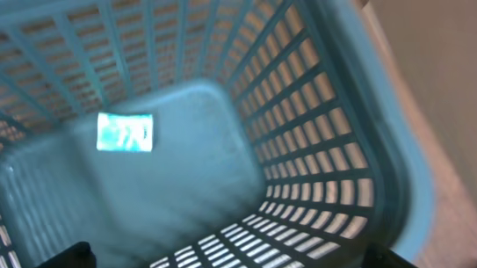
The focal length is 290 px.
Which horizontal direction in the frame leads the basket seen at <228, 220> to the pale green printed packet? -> Left
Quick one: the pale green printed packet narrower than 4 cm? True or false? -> False
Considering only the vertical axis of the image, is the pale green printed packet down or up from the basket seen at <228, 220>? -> Up
